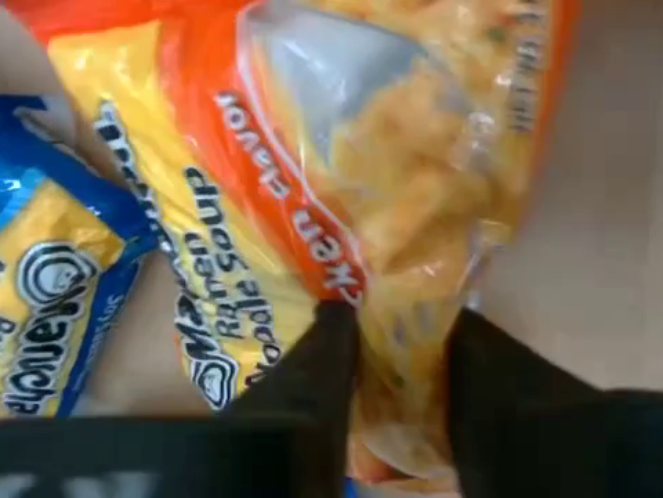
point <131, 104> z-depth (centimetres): 8.9
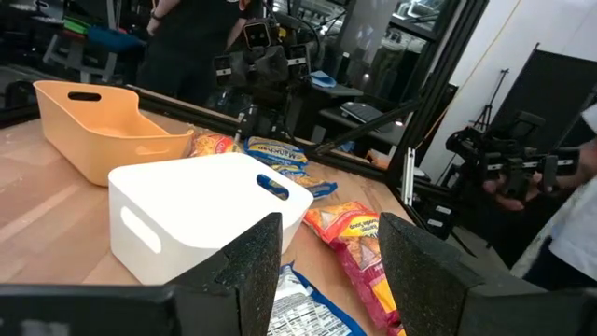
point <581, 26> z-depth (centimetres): 266.9
